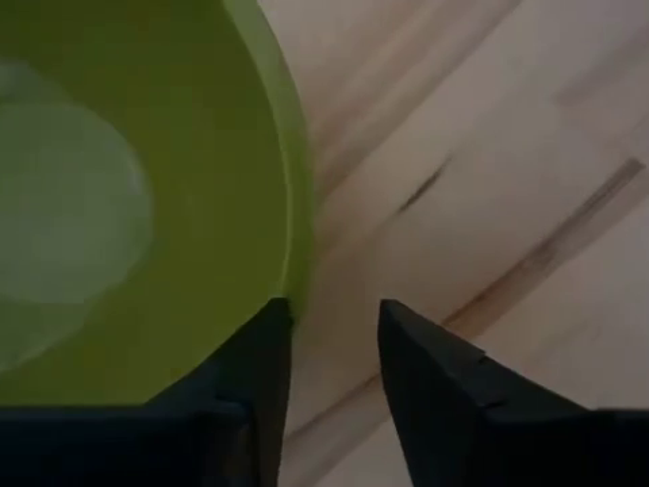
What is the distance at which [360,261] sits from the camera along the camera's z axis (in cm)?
15.2

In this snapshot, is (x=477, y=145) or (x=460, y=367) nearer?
(x=460, y=367)

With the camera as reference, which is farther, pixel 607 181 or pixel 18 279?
pixel 18 279

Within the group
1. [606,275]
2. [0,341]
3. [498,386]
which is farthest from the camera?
[0,341]

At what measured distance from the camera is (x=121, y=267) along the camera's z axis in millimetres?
158

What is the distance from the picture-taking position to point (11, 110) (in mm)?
155

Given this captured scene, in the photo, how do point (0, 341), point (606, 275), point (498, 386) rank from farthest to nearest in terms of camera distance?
1. point (0, 341)
2. point (606, 275)
3. point (498, 386)

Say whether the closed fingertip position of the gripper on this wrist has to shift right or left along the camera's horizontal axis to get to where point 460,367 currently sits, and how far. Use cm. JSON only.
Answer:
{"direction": "right", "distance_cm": 1.7}

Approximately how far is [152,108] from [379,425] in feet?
0.427

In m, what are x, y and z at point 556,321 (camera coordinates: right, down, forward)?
(0.070, 0.023, 0.134)

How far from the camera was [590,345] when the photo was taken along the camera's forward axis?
0.131m

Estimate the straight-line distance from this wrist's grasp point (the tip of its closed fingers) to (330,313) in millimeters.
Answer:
43

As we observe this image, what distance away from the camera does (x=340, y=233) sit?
0.508 feet

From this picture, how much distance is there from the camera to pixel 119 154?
6.17 inches

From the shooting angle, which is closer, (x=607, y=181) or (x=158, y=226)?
(x=607, y=181)

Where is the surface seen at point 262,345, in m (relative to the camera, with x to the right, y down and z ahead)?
(-0.011, 0.018, 0.078)

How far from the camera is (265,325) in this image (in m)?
0.088

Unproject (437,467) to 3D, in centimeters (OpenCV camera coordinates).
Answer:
(1.9, 3.9, 7.6)

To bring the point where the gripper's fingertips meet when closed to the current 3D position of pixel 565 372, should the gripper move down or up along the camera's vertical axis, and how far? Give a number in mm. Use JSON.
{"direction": "down", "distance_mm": 18}

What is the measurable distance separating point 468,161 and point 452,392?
0.095 metres

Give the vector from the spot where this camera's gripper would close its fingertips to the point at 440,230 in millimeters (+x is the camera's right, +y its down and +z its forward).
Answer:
(33, -24, 36)

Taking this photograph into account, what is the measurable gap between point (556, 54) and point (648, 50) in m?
0.024

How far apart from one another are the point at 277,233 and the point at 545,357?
8.9 centimetres

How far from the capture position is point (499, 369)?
0.235 ft

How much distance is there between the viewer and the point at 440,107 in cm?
15.0

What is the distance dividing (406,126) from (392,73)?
0.020 metres

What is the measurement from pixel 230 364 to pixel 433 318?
89mm
